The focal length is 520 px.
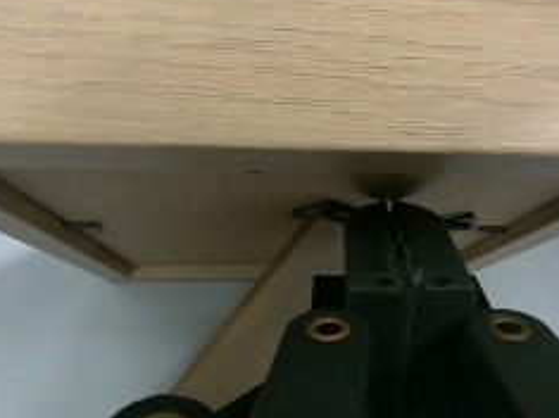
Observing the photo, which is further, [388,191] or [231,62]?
[388,191]

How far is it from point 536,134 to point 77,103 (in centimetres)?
6.3

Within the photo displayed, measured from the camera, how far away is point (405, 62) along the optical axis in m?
0.07

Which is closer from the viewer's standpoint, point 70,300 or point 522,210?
point 522,210

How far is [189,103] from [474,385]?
53 millimetres

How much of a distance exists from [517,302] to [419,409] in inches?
4.67

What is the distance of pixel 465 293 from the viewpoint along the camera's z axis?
0.07 m

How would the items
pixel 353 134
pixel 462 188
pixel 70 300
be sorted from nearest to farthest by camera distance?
pixel 353 134 < pixel 462 188 < pixel 70 300

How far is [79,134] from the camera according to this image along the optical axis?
0.245ft

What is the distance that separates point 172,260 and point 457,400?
114 millimetres

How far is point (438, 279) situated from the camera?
73 mm

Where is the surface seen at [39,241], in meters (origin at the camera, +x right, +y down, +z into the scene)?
(-0.055, 0.008, 0.125)

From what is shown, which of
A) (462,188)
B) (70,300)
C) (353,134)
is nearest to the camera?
(353,134)

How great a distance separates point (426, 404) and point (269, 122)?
0.157 ft

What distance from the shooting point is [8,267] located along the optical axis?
18.2cm

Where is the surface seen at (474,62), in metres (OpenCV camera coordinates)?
(0.026, -0.020, 0.067)

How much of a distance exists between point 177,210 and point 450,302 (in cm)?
5.9

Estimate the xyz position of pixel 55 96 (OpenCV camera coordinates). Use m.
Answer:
(-0.031, -0.016, 0.076)

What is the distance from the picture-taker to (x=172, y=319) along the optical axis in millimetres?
171

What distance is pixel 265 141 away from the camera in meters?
0.06

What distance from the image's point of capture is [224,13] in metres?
0.07

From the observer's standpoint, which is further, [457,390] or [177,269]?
[177,269]

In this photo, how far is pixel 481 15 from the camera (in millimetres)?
69
